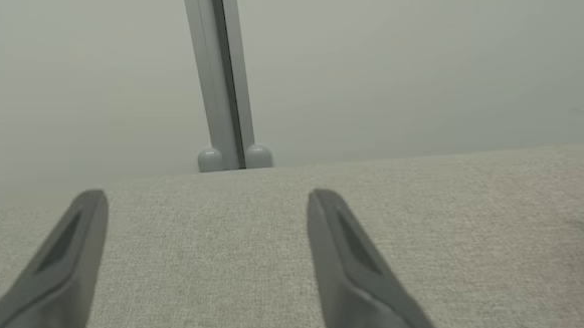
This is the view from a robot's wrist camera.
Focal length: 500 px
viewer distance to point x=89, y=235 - 8.7 cm
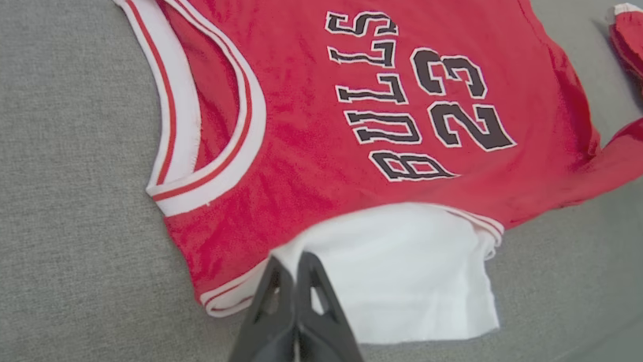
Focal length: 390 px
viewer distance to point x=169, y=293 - 19.0 cm
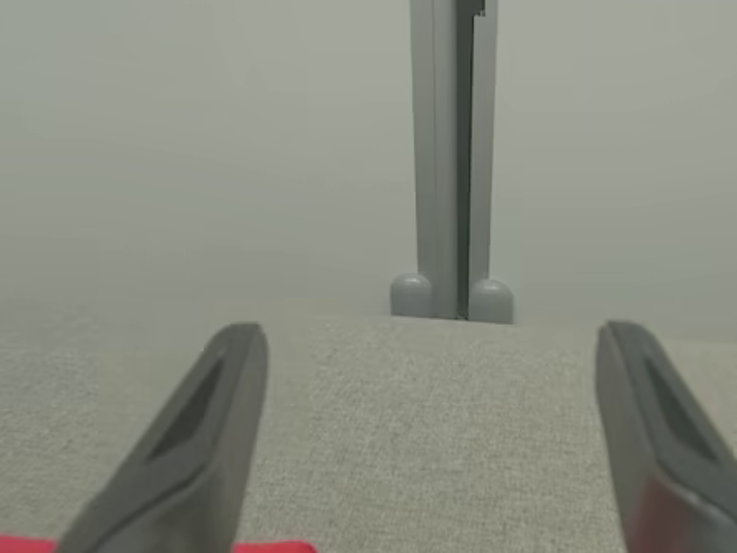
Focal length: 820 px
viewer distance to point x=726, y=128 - 61.8 cm
